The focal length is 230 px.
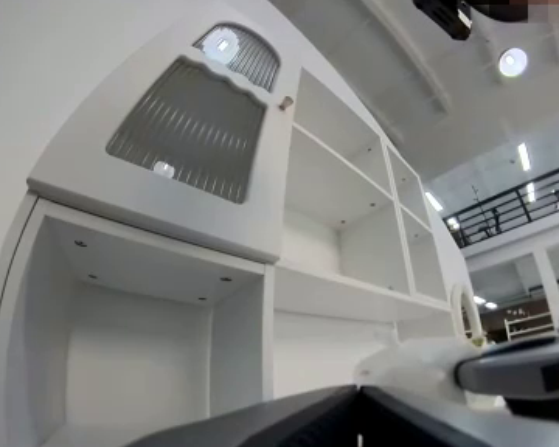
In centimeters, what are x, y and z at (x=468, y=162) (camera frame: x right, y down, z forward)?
(328.5, -130.4, 338.6)

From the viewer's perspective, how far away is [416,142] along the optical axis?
381.9 cm

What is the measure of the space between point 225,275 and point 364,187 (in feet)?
1.57

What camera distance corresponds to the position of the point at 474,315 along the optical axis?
54.66 inches

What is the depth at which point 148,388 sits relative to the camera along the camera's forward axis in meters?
0.34

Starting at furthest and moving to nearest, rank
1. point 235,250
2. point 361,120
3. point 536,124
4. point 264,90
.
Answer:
point 536,124, point 361,120, point 264,90, point 235,250

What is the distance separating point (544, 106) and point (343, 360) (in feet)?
16.22

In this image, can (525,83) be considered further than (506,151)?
No

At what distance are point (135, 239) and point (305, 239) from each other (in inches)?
20.79

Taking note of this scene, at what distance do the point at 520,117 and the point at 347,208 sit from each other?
4477mm

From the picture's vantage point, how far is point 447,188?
12.766 feet

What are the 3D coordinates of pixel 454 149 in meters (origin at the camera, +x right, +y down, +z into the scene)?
(2.957, -1.479, 3.412)

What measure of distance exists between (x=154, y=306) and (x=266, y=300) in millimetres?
260

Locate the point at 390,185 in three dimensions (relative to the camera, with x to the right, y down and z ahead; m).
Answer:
(0.354, -0.137, 0.716)

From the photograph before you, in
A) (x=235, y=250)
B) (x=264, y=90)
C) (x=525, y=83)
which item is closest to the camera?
(x=235, y=250)

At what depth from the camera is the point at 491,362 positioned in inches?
3.64

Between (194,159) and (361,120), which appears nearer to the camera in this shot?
(194,159)

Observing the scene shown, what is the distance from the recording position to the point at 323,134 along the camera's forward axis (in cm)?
85.9

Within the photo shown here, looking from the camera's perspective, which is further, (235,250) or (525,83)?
(525,83)

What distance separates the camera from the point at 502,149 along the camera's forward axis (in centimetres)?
296.8

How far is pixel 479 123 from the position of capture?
2.99 m

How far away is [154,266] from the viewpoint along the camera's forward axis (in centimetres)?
29.6

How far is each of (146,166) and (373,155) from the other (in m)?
0.78
